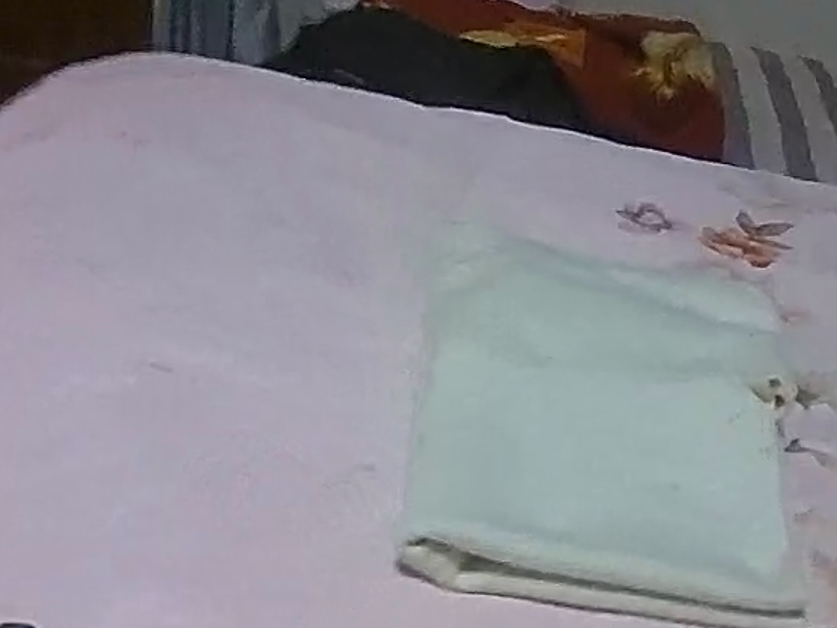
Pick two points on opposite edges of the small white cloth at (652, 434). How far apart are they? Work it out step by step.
Actual size ≈ 19.3 cm
Opposite edges: (415, 400), (782, 454)
Size in pixels = sqrt((782 - 415)^2 + (454 - 400)^2) = 371 px
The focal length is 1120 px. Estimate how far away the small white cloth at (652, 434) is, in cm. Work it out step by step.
Depth = focal length * actual size / size in pixels = 1120 * 19.3 / 371 = 58.3 cm
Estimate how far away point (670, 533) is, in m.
0.508
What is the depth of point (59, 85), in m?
0.841
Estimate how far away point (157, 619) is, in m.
0.430
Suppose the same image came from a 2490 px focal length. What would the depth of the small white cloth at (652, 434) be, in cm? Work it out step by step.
Depth = focal length * actual size / size in pixels = 2490 * 19.3 / 371 = 129.5 cm
